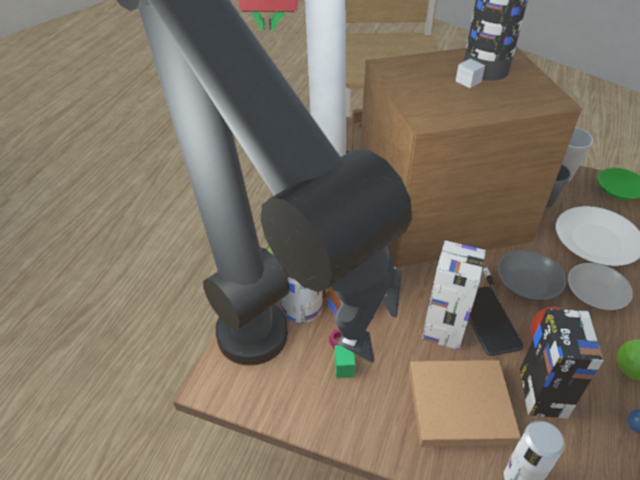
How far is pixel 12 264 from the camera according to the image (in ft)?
7.21

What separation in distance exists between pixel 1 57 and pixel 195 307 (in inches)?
88.60

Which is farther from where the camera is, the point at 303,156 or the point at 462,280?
the point at 462,280

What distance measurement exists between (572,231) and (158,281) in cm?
144.5

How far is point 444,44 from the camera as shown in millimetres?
3474

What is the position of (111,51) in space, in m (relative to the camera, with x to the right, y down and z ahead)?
(-1.202, -1.086, 3.381)

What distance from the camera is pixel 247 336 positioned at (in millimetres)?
1009

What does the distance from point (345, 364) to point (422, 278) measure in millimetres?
285

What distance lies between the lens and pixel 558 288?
1137mm

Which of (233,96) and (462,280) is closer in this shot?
(233,96)

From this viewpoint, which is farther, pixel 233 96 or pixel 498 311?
pixel 498 311

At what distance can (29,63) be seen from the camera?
3.27 meters

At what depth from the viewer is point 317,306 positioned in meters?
1.08

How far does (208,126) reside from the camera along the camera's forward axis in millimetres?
765

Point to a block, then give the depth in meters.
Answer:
[470, 73], 1.057 meters

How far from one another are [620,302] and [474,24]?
59.1 cm

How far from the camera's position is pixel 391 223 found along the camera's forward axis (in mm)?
539

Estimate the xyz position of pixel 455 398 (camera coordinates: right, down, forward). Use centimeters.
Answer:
(22.1, 25.9, 95.9)
